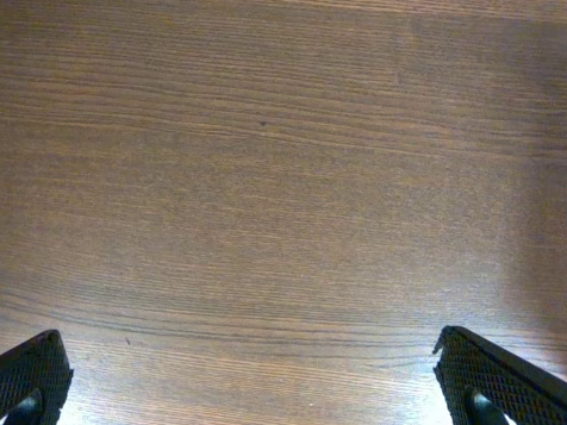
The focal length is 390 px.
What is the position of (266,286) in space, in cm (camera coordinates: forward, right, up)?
(30.7, -1.4, -5.9)

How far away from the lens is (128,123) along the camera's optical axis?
29.8 centimetres

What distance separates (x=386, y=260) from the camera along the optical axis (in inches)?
12.09

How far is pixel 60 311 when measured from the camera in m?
0.306

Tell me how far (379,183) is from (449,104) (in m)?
0.079

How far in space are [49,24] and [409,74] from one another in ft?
0.931

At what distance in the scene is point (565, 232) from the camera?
30.7 cm

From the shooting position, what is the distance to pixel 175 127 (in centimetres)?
29.8

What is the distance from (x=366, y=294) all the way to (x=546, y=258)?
5.50 inches

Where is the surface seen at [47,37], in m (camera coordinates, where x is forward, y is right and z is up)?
(0.293, -0.188, 0.139)

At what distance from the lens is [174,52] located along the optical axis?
11.61 inches

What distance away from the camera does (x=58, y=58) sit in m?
0.294

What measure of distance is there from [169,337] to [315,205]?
15.9 centimetres

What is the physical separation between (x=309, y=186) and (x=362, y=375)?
0.157 m

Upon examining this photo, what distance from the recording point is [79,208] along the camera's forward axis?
30.1cm

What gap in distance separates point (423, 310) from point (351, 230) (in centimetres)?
8.4

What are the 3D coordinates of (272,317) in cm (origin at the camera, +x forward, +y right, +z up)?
(30.9, -0.9, -8.4)

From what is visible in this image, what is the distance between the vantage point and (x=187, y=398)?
1.024 feet
